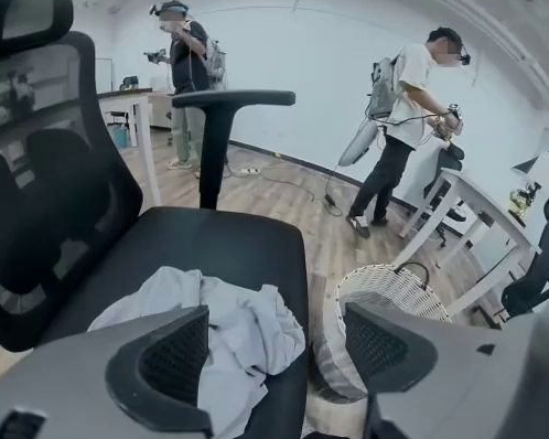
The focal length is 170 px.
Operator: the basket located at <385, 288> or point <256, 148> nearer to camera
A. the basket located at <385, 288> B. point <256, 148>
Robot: A
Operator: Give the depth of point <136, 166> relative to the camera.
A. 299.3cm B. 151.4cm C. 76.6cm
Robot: B
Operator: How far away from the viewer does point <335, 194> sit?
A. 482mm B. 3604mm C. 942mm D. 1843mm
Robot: D
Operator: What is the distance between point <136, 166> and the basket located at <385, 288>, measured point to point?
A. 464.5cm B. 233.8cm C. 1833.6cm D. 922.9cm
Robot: B
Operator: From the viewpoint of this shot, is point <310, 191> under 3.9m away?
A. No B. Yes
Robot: B
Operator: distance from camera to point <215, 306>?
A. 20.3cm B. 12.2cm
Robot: A
